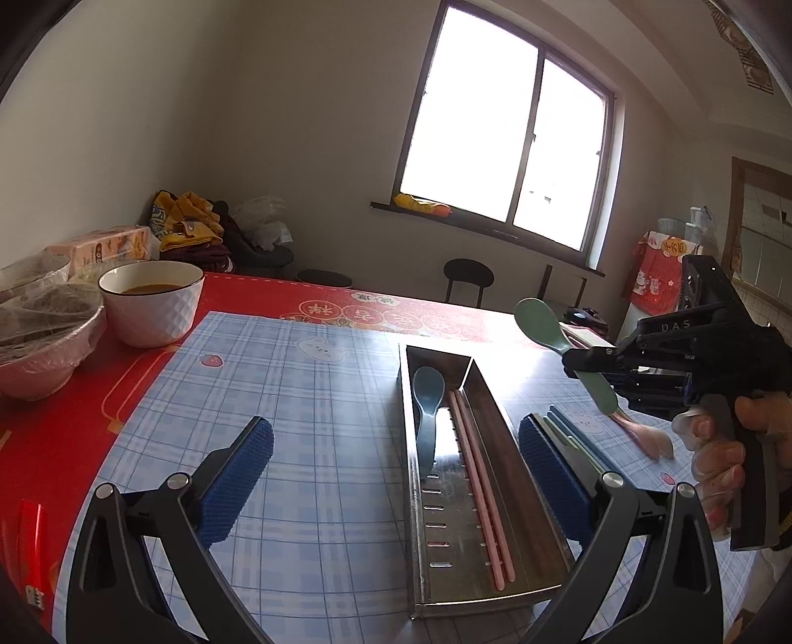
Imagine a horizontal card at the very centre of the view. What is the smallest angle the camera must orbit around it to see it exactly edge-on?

~20°

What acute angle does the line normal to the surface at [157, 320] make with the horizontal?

~14°

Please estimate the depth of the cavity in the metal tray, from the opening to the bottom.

~4 cm

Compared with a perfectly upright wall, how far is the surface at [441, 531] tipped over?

~89°

